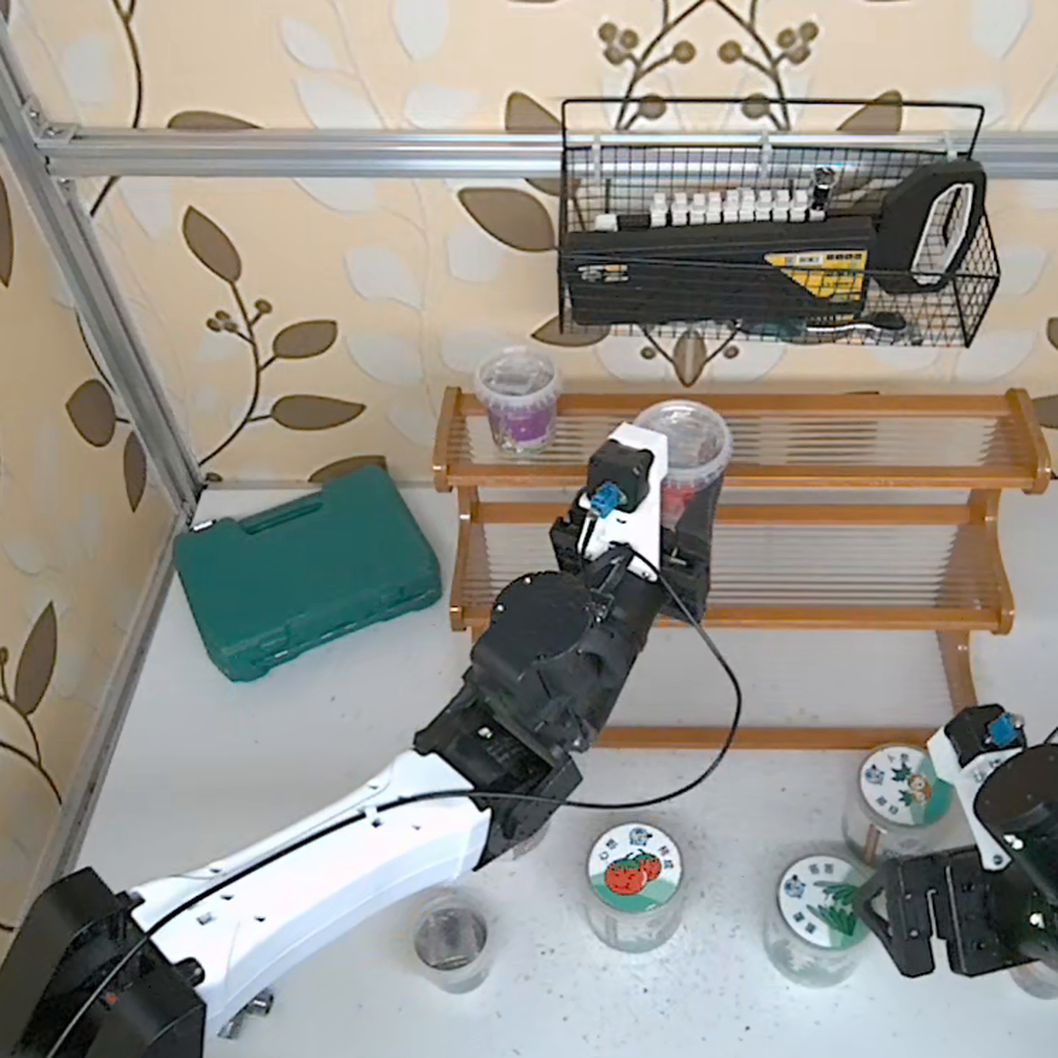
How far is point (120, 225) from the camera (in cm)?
101.5
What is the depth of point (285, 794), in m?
0.546
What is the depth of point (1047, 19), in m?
0.860
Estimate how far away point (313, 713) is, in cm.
105.7
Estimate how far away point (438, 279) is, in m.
1.051
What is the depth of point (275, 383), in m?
1.149
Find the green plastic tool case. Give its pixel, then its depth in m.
(280, 585), 1.104 m
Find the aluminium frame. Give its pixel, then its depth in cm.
(46, 165), 93.7 cm
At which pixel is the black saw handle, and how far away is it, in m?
(916, 189), 0.840 m
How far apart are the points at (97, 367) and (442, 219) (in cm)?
40.7
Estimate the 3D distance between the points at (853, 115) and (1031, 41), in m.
0.151
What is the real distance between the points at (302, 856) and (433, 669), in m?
0.570
